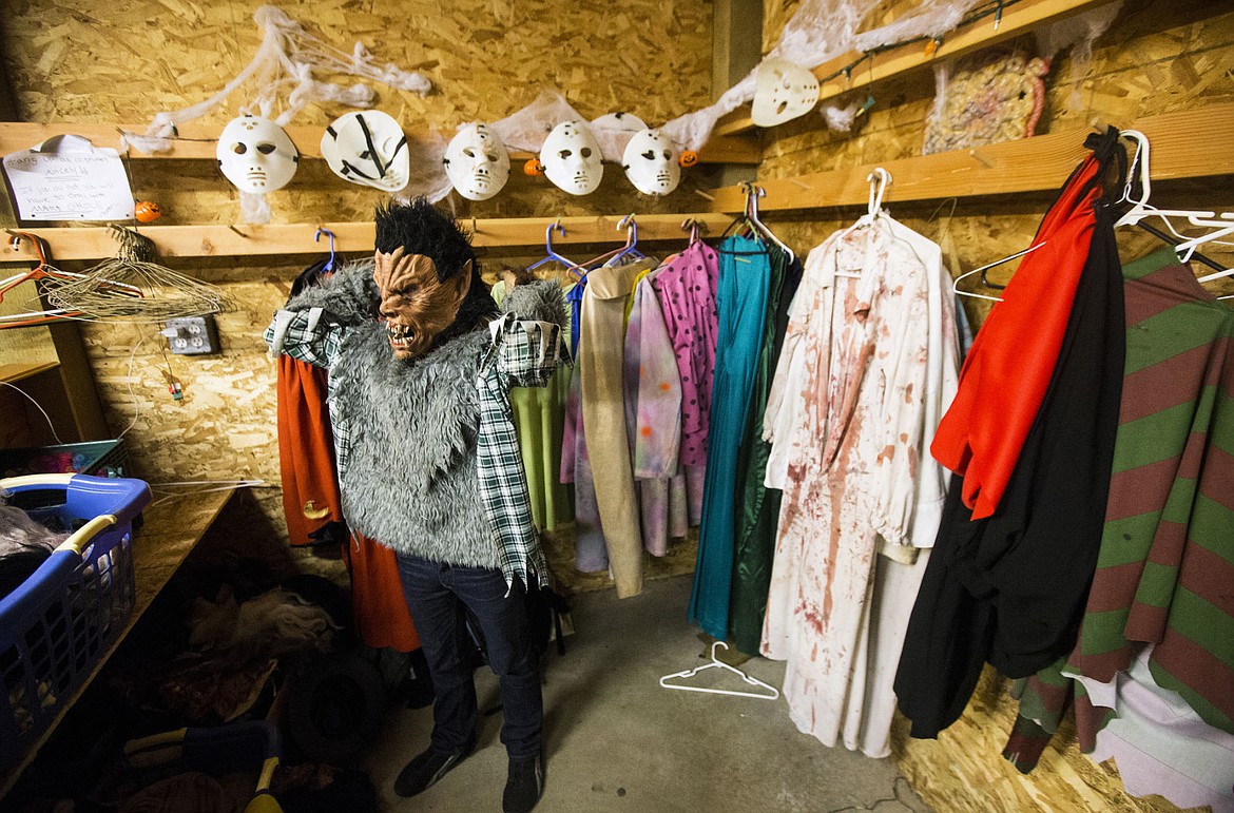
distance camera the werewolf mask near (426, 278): around 1.30 m
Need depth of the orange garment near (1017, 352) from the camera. around 1.09 m
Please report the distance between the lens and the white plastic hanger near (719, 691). around 2.07 m
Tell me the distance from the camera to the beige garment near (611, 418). around 1.79 m
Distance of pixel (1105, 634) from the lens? around 1.03 m
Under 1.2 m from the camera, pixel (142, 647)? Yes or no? no
